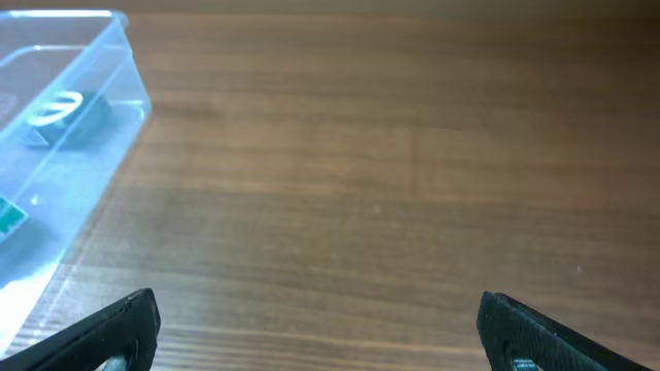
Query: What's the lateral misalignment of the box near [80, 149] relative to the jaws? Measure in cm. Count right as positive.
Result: -19.8
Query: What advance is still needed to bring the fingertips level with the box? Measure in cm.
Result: 17.9
